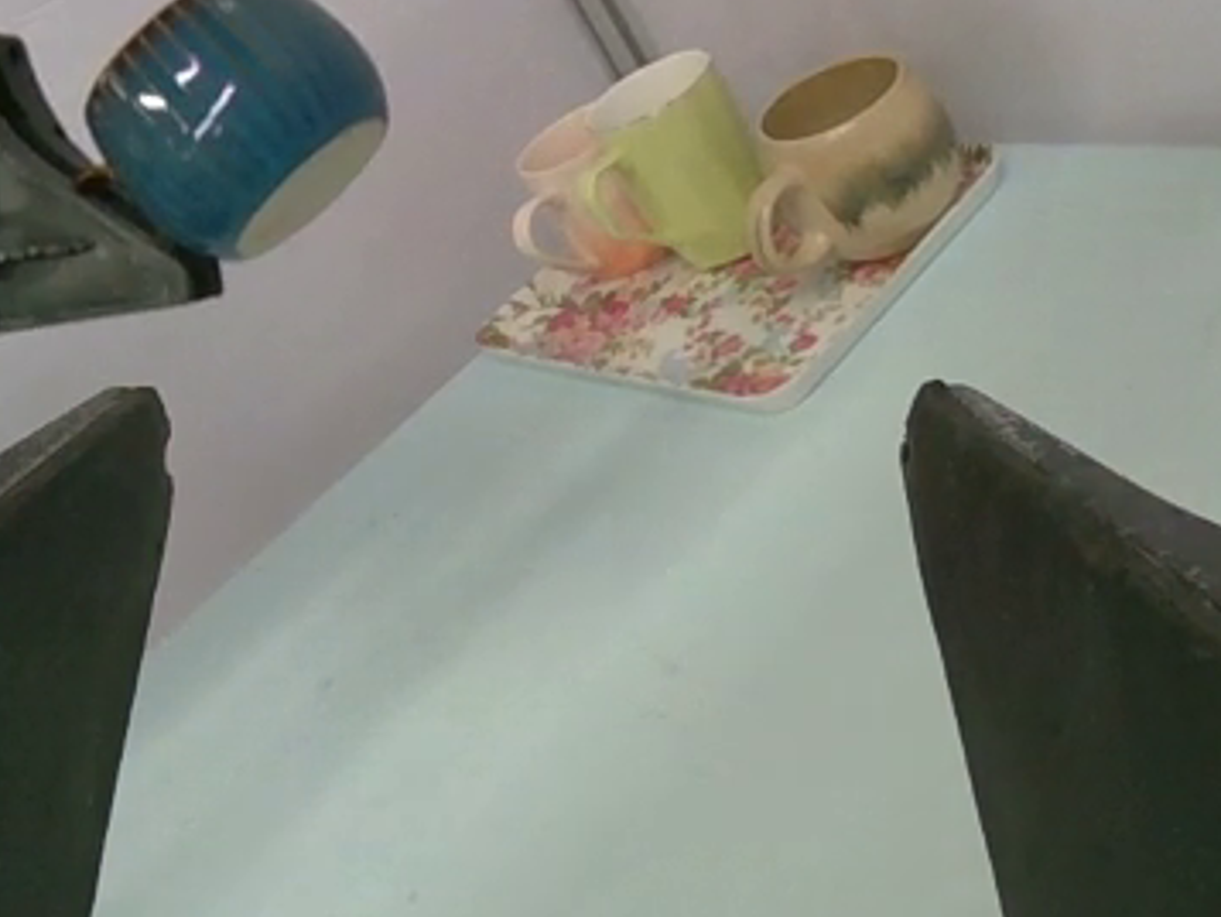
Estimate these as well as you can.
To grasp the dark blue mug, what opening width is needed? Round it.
Approximately 8 cm.
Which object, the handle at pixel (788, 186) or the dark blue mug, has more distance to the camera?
I think the handle.
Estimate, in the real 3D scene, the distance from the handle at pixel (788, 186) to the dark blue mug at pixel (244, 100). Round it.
40 cm
